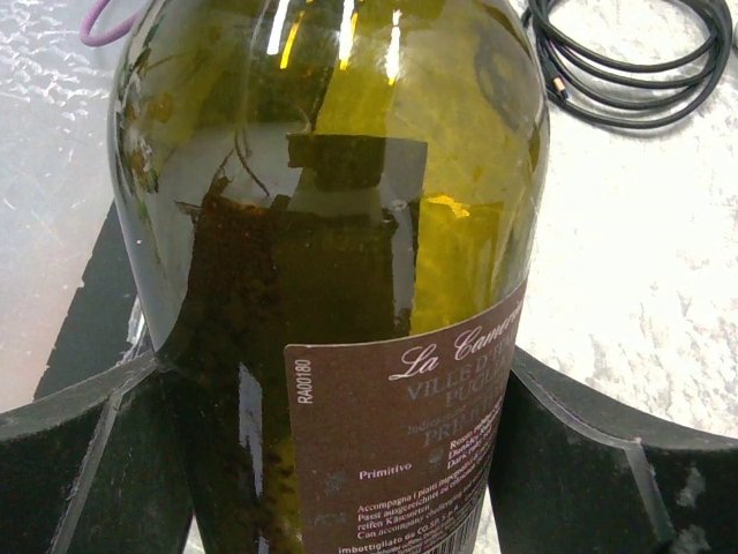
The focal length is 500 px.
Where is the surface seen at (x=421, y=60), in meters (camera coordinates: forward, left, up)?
(0.065, -0.007, 0.028)

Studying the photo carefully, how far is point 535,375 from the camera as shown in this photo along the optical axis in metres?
0.10

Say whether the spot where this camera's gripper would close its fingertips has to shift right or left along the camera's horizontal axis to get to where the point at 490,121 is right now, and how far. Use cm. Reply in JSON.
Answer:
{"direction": "right", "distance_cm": 2.5}

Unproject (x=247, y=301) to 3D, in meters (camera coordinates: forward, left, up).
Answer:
(0.068, 0.017, -0.003)

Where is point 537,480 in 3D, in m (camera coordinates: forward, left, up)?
(0.088, -0.030, -0.036)

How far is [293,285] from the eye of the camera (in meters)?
0.07

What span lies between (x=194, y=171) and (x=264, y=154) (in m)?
0.01

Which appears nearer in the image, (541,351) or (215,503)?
(215,503)

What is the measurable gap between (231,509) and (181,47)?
0.08 m

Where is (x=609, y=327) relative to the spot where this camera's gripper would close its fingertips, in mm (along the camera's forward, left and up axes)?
(160, -156, -13)

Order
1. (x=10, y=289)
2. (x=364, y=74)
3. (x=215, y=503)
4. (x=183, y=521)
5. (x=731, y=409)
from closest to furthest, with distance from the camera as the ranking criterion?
1. (x=364, y=74)
2. (x=215, y=503)
3. (x=183, y=521)
4. (x=731, y=409)
5. (x=10, y=289)

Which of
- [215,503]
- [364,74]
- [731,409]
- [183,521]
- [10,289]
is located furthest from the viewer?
[10,289]

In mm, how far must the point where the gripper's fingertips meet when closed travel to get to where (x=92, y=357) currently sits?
235

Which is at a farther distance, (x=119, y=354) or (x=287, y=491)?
(x=119, y=354)

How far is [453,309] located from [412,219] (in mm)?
15

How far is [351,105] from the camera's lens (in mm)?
62

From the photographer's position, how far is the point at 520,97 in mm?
75

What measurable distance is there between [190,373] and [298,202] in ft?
0.12

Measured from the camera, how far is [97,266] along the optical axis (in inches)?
13.15

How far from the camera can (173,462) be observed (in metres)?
0.11

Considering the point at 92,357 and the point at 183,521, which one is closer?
the point at 183,521

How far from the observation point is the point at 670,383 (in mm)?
296

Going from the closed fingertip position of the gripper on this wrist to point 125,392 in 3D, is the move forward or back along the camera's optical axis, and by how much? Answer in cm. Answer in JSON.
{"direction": "back", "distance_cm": 5.8}

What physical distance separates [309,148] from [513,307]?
4.3cm

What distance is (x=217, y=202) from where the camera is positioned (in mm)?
64

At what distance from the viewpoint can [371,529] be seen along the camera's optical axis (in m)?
0.09

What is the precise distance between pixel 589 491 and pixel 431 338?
1.16 inches
